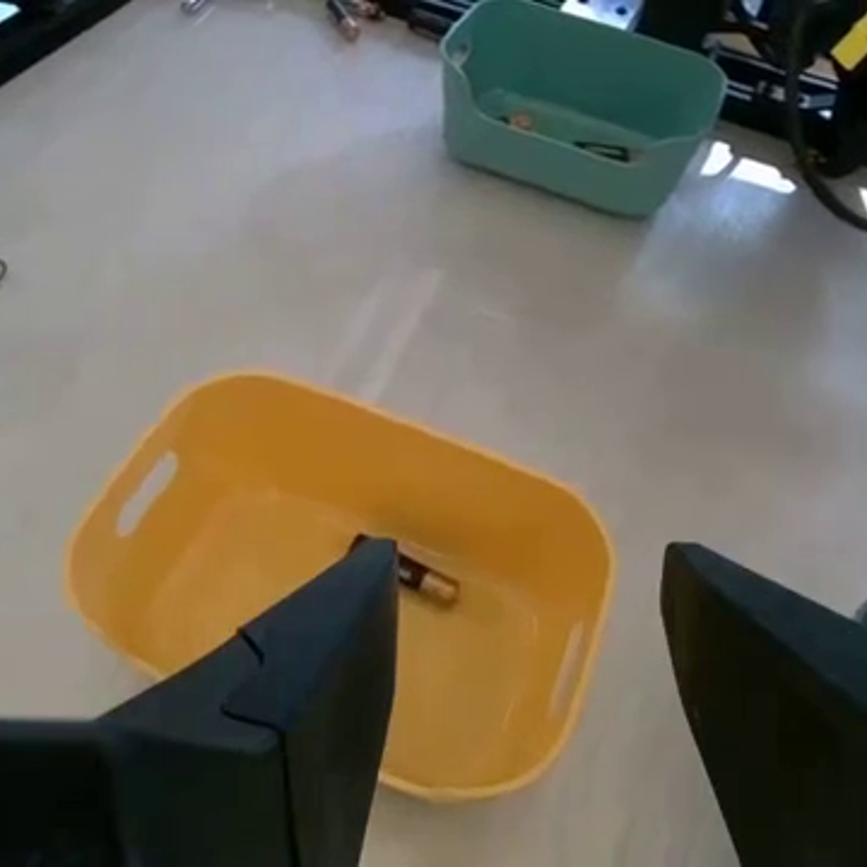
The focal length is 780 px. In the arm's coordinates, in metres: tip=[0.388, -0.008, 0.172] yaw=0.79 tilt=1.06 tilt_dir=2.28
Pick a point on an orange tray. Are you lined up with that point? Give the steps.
Orange tray: at (229, 550)
Spot straight below the gripper: (398, 860)
Gap right in the picture ~ -0.067 m
Gap up in the picture ~ 0.101 m
Picture right, in the arm's axes = (cos(yaw), sin(yaw)) = (cos(0.79), sin(0.79)) = (0.704, 0.710)
Picture up, in the arm's axes = (-sin(yaw), cos(yaw)) = (-0.710, 0.704)
Move = gap right * picture right + gap up * picture up = -0.067 * (0.704, 0.710) + 0.101 * (-0.710, 0.704) = (-0.119, 0.024) m
New position = tip + move = (0.388, -0.008) + (-0.119, 0.024) = (0.269, 0.016) m
Length of the move = sqrt((-0.119)**2 + 0.024**2) = 0.121 m
Lined up (within 0.02 m)? 0.121 >= 0.02, so no
